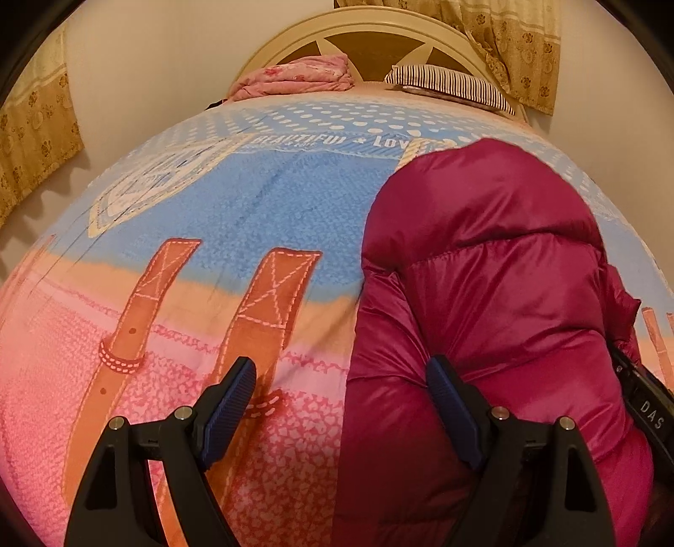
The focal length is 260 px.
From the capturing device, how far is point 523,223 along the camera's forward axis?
0.096m

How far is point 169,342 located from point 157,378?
28 millimetres

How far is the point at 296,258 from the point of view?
19.8 centimetres

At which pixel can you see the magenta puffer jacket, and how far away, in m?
(497, 261), 0.100 m

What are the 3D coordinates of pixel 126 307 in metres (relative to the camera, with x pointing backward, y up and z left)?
(-0.167, -0.015, 0.182)

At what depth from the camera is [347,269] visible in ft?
0.622

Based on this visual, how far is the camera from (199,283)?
0.182 meters

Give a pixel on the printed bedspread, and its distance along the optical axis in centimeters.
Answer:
(236, 219), 23.3 centimeters

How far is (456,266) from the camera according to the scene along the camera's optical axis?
109mm

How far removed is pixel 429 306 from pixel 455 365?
1.19 inches

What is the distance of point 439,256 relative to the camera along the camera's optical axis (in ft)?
0.377

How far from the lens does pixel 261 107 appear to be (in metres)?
0.665

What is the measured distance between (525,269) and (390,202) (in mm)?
77

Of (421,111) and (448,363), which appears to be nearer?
(448,363)

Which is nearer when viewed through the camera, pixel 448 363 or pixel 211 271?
pixel 448 363

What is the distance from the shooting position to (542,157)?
451 millimetres

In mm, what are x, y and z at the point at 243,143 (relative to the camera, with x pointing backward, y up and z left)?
(-392, 265, 172)

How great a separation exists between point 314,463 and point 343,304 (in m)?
0.100

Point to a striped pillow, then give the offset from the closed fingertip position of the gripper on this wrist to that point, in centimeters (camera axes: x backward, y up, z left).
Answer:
[455,86], offset (-69.8, 97.5, -53.7)

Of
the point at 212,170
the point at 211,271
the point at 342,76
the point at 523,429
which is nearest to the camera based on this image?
the point at 523,429
